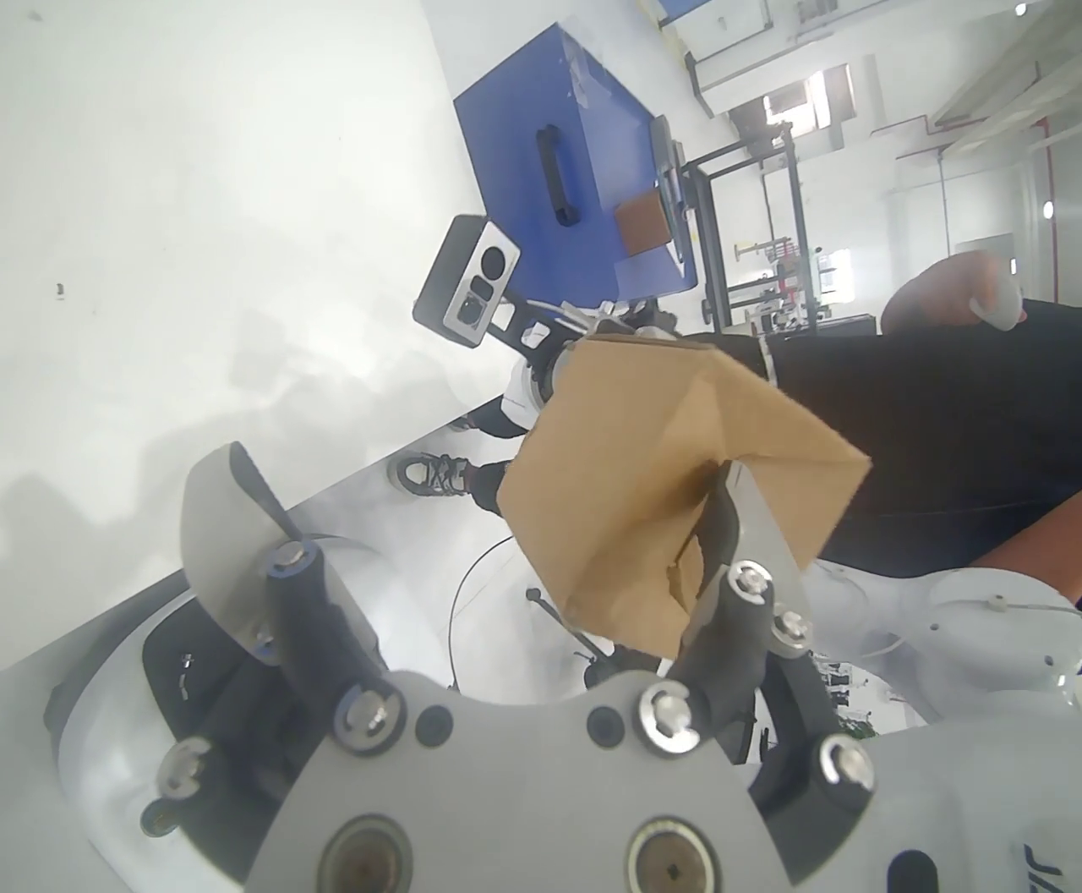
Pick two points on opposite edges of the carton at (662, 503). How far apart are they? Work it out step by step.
Physical size ≈ 8.2 cm
Edge pixels: (585, 629), (746, 368)
Apparent size = √((746 - 585)² + (629 - 368)²) = 307 px
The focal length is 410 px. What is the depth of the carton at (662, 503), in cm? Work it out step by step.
Distance from the camera = focal length × physical size / apparent size = 410 × 8.2 / 307 = 11.0 cm
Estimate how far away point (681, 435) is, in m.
0.104
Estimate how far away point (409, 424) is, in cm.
47.7
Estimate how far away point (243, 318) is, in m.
0.342
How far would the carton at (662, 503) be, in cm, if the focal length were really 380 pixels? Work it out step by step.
Distance from the camera = focal length × physical size / apparent size = 380 × 8.2 / 307 = 10.1 cm
